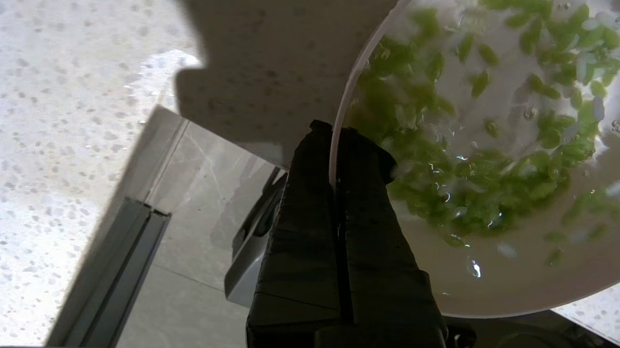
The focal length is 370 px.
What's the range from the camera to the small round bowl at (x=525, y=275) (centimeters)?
16.8 centimeters
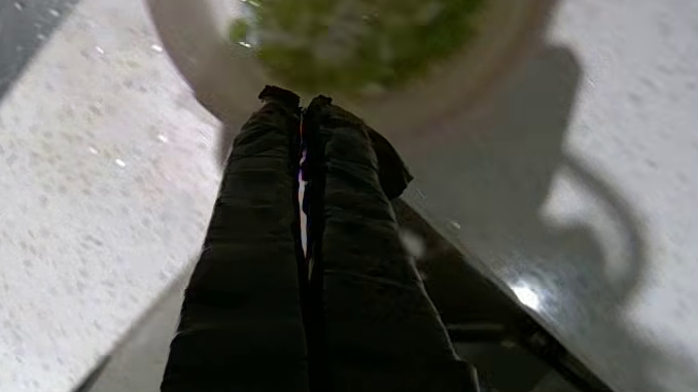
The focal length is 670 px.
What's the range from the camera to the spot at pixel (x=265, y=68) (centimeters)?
24.1 centimeters
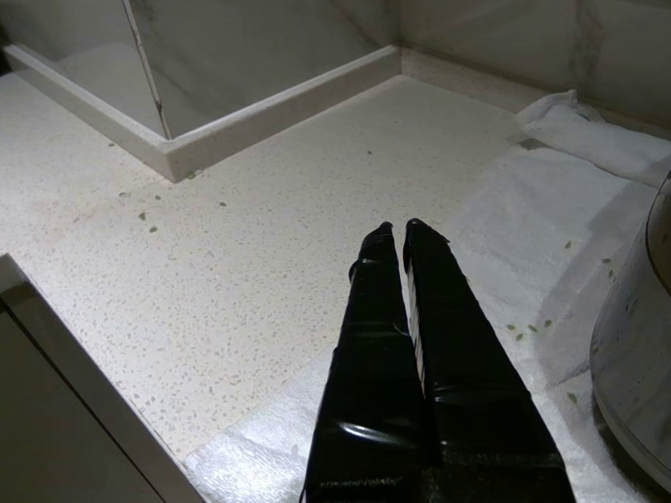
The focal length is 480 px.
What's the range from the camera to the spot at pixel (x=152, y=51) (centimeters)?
50.4 centimeters
